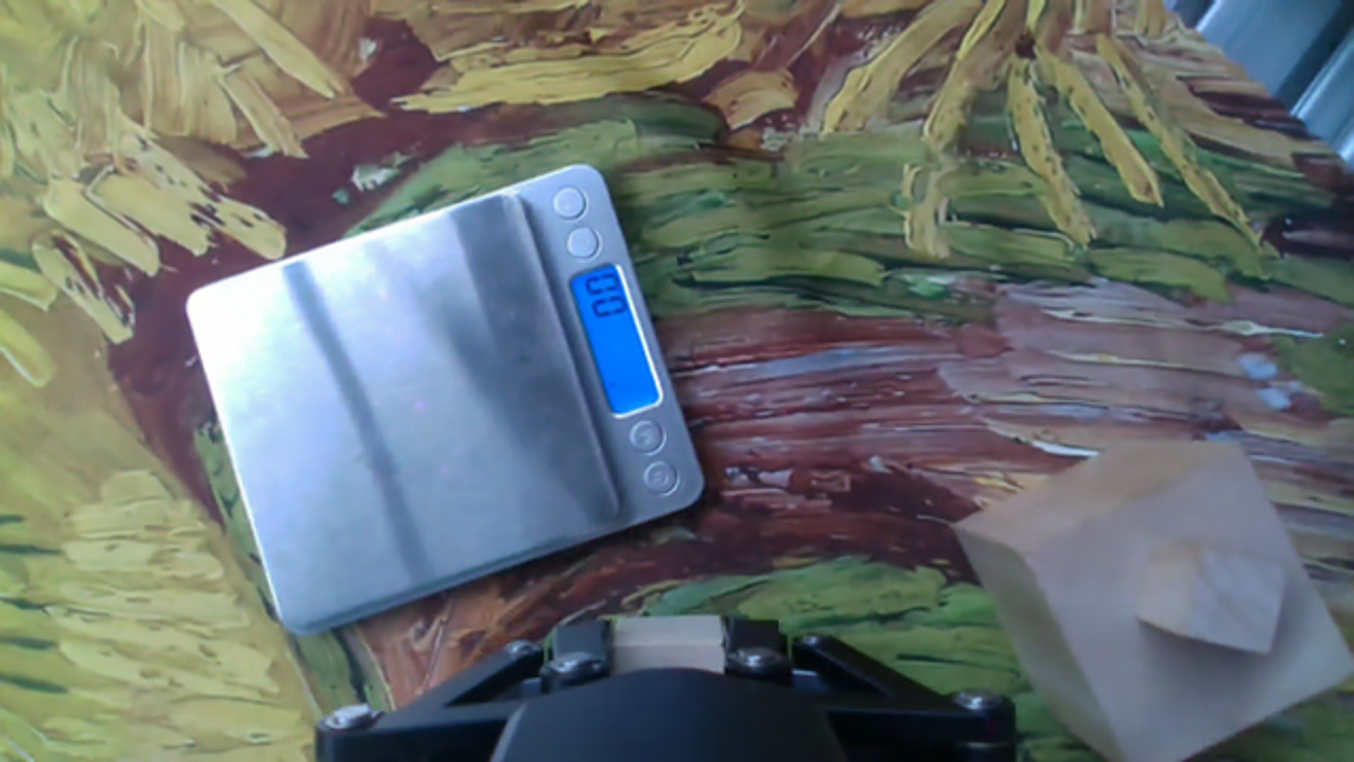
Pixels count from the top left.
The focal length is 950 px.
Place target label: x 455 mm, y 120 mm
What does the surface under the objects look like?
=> It is covered with a colourful painted pattern of thick brush strokes in yellow, green and reddish brown.
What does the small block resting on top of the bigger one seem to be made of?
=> It seems to be made of pale wood.
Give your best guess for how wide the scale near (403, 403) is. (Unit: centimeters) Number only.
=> 12.5
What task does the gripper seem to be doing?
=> Probably weighing blocks
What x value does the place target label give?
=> The label gives an x value of 455 mm.
